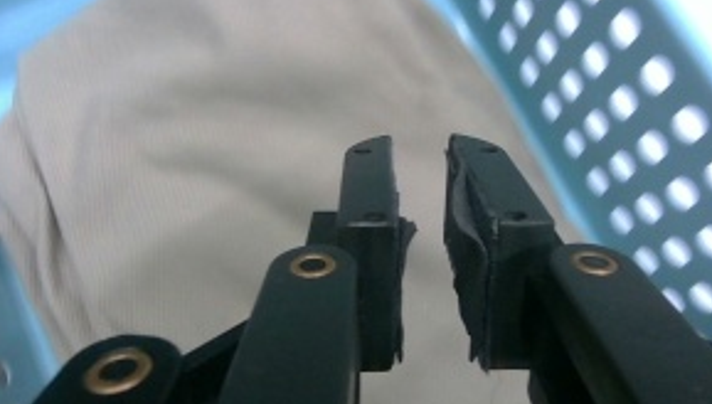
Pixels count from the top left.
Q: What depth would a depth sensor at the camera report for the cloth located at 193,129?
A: The depth of the cloth located at 193,129 is 0.190 m.
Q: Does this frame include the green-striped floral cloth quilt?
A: No
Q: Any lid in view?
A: No
